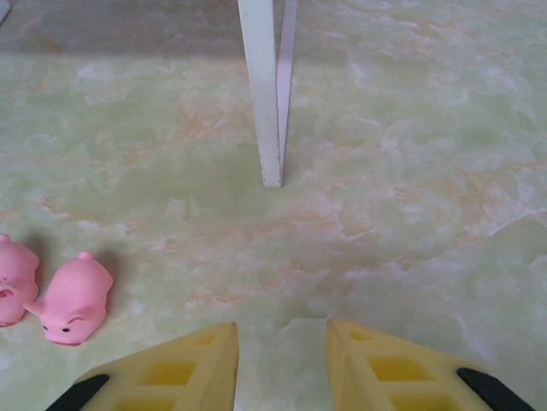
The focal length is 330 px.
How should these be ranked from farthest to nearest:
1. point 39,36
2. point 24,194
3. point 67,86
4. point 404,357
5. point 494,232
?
point 39,36
point 67,86
point 24,194
point 494,232
point 404,357

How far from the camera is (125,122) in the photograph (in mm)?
260

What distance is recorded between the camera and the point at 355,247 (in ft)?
0.69

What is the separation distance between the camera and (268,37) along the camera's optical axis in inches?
4.81

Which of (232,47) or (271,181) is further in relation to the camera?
(232,47)

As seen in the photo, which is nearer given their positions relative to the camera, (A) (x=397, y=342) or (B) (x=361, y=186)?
(A) (x=397, y=342)

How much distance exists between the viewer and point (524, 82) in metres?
0.27

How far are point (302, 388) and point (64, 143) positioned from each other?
24.0cm

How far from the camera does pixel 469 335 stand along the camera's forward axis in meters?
0.18

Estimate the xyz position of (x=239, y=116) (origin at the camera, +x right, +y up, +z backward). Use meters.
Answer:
(-0.028, 0.070, -0.259)

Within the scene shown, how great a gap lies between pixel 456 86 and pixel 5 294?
34.0cm

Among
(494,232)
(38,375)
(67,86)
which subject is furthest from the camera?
(67,86)

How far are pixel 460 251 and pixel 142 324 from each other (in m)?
0.20

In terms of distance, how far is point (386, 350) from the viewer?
2.85 inches

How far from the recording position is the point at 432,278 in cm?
19.8

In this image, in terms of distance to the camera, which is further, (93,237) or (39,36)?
(39,36)

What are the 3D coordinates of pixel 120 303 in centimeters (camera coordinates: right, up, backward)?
(-9.3, -5.8, -19.7)

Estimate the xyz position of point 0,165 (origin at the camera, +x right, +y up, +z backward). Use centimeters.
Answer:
(-20.4, 3.0, -24.4)

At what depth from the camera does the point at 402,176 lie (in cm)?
23.1

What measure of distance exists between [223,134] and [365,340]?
203 millimetres

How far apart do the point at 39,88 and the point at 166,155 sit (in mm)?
139

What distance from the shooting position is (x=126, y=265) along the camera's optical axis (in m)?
0.21

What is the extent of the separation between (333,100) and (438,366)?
0.23 metres
